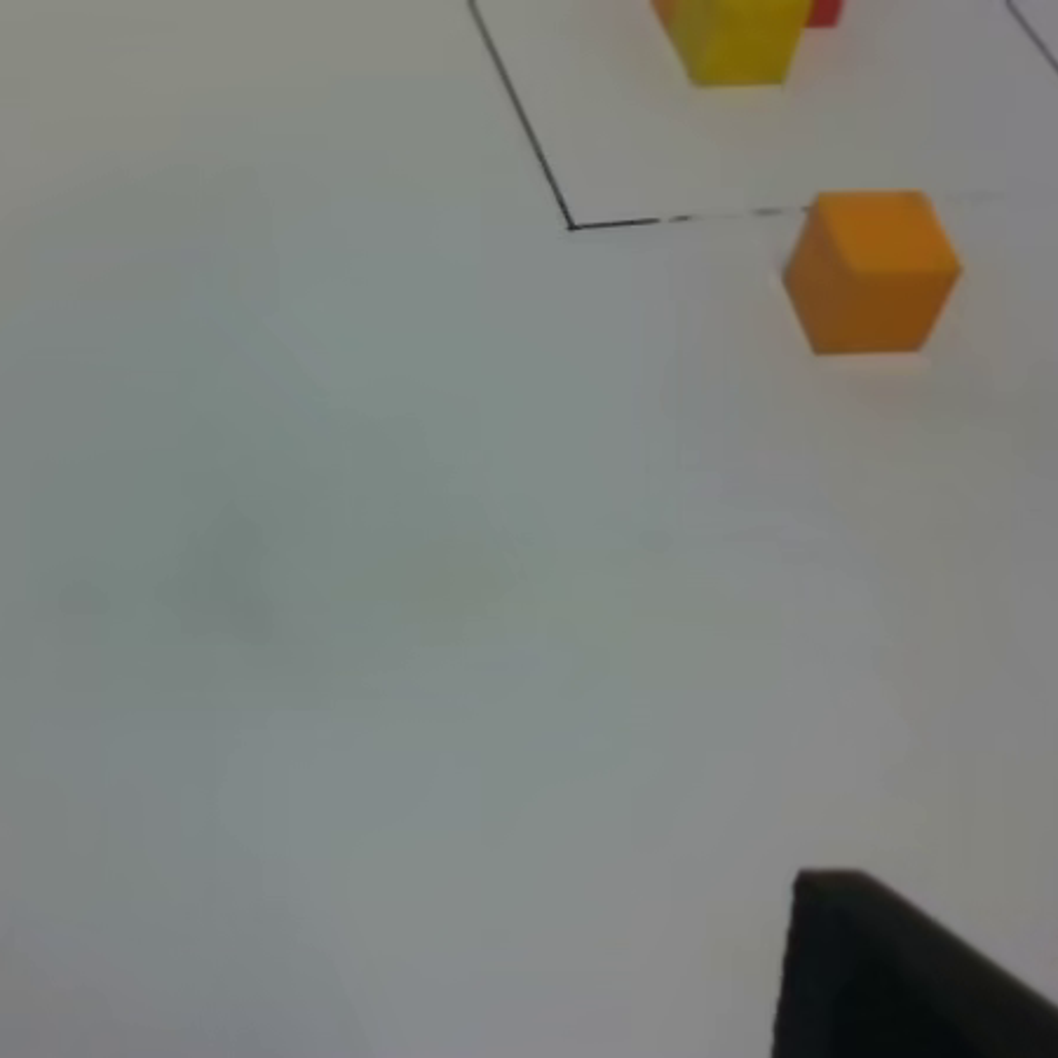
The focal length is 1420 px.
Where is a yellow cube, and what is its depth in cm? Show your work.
Pixel: (730, 41)
Edges: (674, 42), (796, 42)
Size in pixels = 796 - 674 = 122 px
True size ~ 5.0 cm
Depth = focal length * true size / size in pixels = 1420 * 5.0 / 122 = 58.2 cm
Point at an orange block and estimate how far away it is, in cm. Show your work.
Pixel: (871, 275)
Edges: (787, 273), (958, 273)
Size in pixels = 958 - 787 = 171 px
True size ~ 5.9 cm
Depth = focal length * true size / size in pixels = 1420 * 5.9 / 171 = 49.0 cm
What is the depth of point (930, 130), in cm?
58.9
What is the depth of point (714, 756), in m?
0.409
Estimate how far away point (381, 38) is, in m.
0.612
